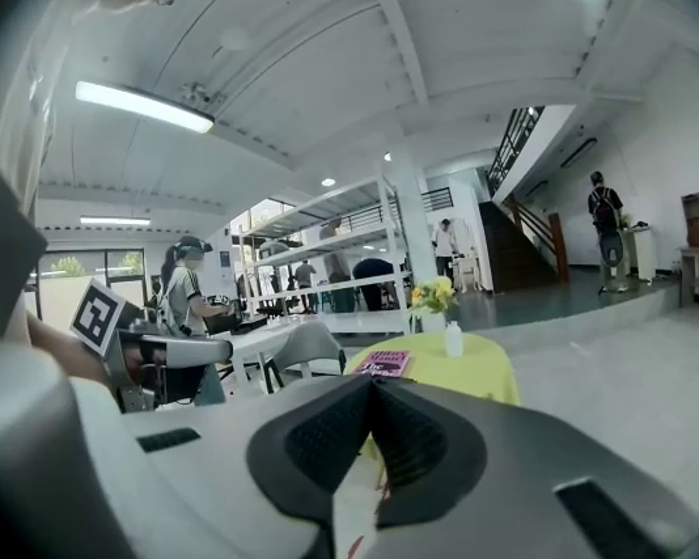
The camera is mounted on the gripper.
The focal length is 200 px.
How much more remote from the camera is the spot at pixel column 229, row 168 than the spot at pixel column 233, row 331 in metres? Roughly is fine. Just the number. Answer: 0.9
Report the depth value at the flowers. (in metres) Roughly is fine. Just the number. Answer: 0.7
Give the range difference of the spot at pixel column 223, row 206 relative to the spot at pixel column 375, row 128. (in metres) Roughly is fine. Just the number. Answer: 1.7
